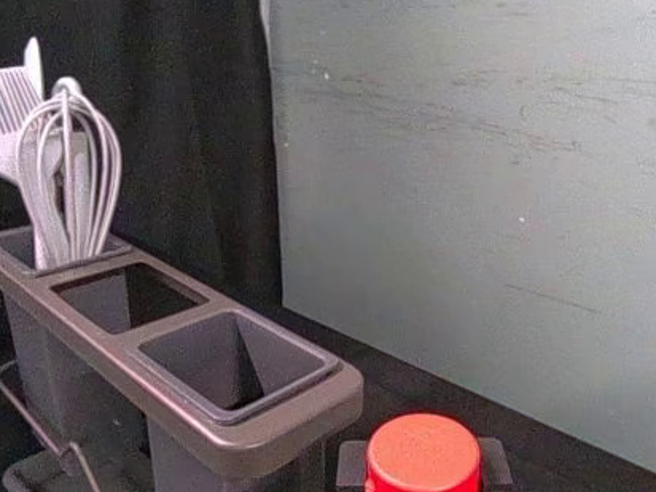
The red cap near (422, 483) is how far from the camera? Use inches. 5.0in
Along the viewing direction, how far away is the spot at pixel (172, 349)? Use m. 0.251m
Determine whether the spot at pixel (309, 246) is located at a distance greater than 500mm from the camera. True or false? true
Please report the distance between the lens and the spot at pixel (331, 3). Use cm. 85.2cm
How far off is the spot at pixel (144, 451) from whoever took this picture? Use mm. 396mm
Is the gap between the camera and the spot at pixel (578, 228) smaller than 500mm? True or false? false
